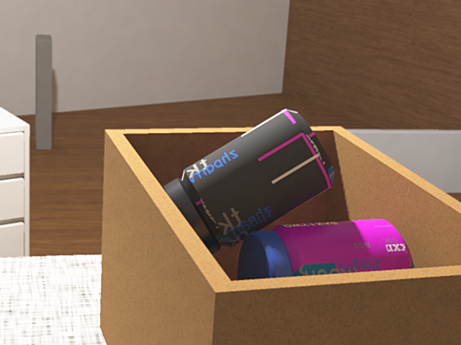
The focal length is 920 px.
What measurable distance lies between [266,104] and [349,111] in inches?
16.38

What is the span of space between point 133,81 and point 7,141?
7.954 feet

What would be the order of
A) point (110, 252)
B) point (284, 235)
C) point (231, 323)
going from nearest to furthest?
point (231, 323) < point (284, 235) < point (110, 252)

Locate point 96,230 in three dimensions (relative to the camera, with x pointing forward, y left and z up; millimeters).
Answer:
(2795, 404, -175)

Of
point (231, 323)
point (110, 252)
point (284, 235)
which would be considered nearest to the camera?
point (231, 323)

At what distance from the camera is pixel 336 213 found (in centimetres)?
76.6

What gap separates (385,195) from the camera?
68.2cm

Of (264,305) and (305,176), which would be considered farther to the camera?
(305,176)

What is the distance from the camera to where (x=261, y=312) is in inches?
18.06

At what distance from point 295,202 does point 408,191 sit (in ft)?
0.276

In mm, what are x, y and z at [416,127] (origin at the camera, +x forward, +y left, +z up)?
(4071, -820, 198)

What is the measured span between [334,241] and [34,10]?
3534 millimetres

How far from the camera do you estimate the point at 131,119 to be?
4.094 metres

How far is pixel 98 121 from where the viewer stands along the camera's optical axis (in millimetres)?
4020

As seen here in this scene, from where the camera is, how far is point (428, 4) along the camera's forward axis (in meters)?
3.932

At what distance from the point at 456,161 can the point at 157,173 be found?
9.034ft

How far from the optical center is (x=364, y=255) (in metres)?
0.598

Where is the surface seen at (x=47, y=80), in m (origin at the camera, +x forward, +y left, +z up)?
(3.476, 0.687, 0.345)

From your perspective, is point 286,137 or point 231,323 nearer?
point 231,323

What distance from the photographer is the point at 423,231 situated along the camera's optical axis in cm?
63.0

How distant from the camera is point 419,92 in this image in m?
4.032

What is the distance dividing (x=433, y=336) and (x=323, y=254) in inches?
4.42
